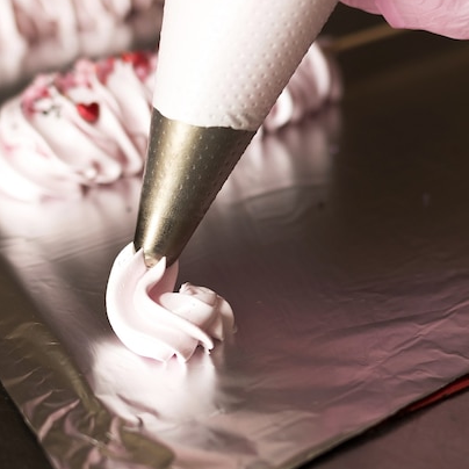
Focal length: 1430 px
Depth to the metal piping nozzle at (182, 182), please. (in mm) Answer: It's 383 mm away.
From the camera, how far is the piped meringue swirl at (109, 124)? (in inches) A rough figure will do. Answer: Looks like 19 in.
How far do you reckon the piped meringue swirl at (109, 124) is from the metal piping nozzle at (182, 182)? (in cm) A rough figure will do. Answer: roughly 10 cm
